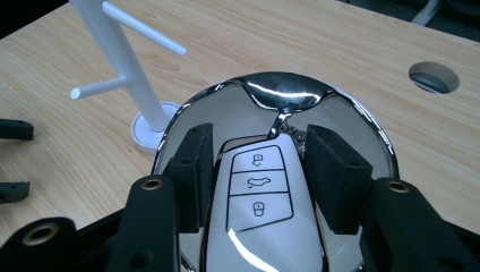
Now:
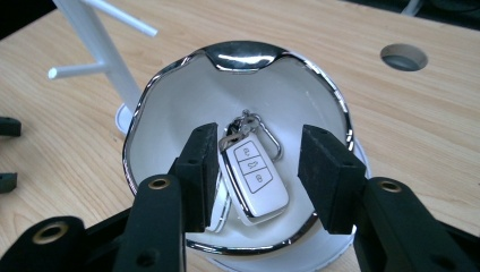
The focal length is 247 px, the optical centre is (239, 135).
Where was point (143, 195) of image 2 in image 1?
on the gripper
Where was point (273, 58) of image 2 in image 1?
[319, 98]
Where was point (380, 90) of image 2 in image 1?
[408, 112]
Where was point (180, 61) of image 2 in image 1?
[212, 88]
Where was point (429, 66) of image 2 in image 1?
[461, 89]
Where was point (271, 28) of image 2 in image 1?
[293, 37]
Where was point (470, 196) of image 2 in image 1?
out of view
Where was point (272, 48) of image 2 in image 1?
[318, 85]
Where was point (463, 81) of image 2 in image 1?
out of view
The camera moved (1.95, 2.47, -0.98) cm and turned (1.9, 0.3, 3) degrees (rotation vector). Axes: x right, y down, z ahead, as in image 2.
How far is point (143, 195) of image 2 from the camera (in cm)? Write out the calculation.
Match in image 1: it moves with the camera, so can't triangulate
Estimated depth ≈ 6.5 cm
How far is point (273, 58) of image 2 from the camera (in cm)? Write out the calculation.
Match in image 1: (319, 98)
Lens distortion: small
With the camera's turn undone = (319, 98) rotated by (-1.9, -0.3, -3) degrees = (315, 102)
Disparity in y = 102 - 58 = 44 px
Pixels from centre = 102 - 135 = -33 px
Depth = (focal length * move down - pixels from centre * move ahead) / disparity = (247 * 2.47 - (-33) * (-0.98)) / 44 = (610.09 - 32.34) / 44 = 577.75 / 44 = 13.1 cm
